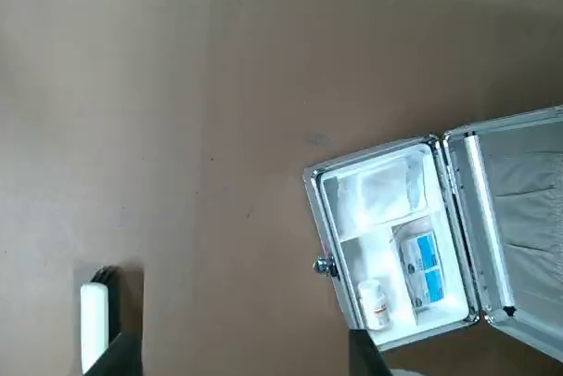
What is the lateral distance, with direction, from the gripper tips to the small white bottle at (x=374, y=303), in cm? Tell me briefly. Answer: Best guess: 14.6 centimeters right.
